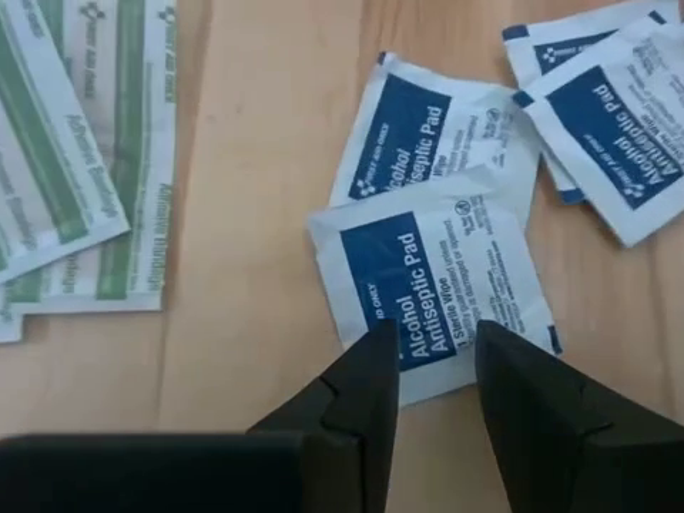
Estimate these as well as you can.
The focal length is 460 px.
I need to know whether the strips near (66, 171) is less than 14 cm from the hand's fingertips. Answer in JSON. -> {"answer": true}
